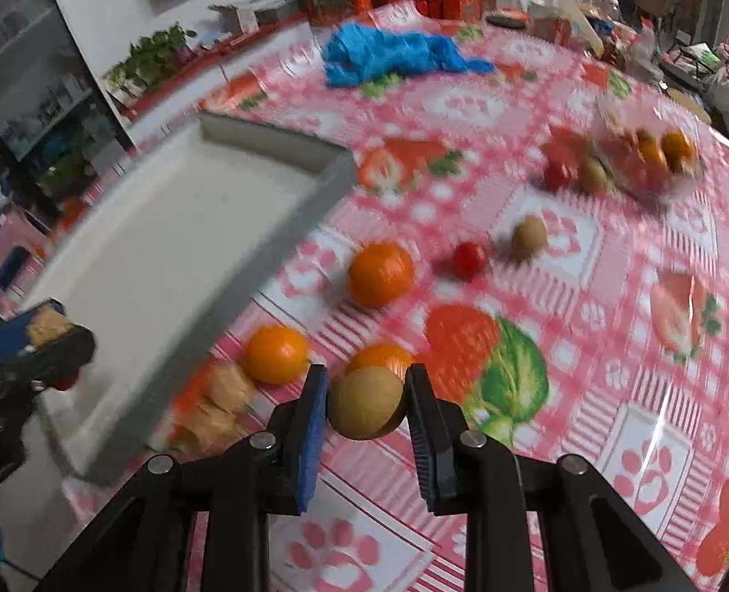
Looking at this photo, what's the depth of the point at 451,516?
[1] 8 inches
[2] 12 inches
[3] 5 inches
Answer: [3] 5 inches
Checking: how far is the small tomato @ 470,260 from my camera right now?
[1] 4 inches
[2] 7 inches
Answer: [2] 7 inches
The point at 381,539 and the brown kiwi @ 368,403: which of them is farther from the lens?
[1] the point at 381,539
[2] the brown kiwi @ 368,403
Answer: [1] the point at 381,539
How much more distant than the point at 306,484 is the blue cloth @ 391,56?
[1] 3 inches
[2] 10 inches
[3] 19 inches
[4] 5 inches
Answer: [2] 10 inches
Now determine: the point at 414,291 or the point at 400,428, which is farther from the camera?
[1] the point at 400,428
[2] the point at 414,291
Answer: [2] the point at 414,291
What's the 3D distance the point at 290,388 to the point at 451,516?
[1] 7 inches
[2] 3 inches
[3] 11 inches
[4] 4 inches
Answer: [4] 4 inches
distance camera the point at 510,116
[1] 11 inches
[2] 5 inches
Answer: [1] 11 inches
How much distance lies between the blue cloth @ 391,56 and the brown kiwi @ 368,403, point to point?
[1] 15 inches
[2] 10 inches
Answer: [1] 15 inches
